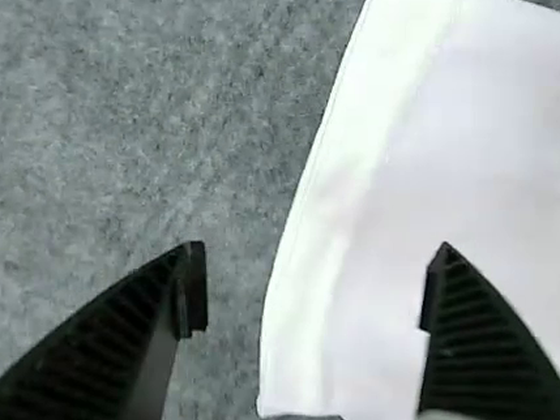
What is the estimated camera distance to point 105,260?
19.5 centimetres

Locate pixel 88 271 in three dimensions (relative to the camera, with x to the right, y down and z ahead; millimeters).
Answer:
(-64, 21, 195)

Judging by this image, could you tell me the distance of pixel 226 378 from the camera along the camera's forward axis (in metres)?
0.208

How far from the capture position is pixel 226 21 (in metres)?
0.178

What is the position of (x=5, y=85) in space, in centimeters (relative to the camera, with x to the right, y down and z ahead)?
(-8.6, -3.9, 17.8)

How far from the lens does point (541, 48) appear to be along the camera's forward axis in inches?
7.30

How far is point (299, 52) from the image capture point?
0.183 meters

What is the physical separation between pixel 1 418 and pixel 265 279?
0.124 metres

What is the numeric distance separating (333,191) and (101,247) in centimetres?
7.8

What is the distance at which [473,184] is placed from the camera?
194mm

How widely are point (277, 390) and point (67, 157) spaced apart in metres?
0.105

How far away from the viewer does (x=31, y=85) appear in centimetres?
17.8

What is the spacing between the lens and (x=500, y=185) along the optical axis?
195mm

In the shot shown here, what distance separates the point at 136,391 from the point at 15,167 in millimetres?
119

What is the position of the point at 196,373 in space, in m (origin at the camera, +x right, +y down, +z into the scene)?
(-0.029, 0.056, 0.207)

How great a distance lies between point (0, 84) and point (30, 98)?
10mm

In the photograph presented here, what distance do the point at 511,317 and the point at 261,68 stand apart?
10.7 cm

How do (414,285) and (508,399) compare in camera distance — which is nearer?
(508,399)

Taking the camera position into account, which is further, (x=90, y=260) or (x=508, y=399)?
(x=90, y=260)

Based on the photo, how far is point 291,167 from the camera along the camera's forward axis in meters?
0.191

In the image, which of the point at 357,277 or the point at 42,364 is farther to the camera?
the point at 357,277
